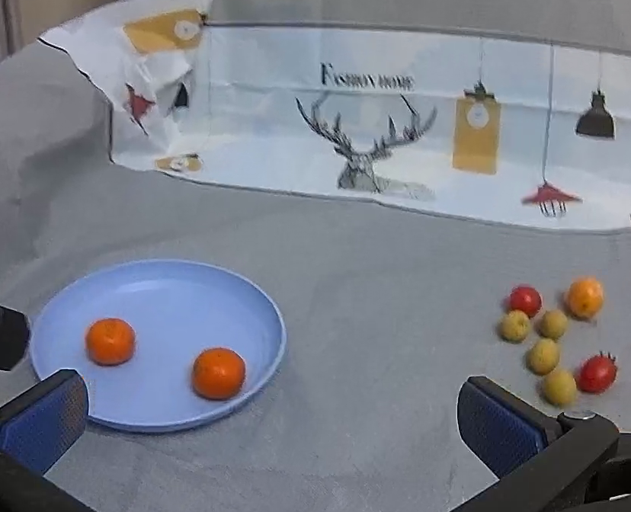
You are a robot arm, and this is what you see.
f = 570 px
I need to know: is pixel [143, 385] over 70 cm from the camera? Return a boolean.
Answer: false
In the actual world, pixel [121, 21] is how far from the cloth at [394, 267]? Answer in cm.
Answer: Somewhere around 49.0 cm.
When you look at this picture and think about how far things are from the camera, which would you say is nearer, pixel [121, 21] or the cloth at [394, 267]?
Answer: Should be the cloth at [394, 267].
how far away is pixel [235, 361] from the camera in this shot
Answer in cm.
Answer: I'd estimate 39.3 cm.
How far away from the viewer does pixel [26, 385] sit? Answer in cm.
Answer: About 38.0 cm from the camera.
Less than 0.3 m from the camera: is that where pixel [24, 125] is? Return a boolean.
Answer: false
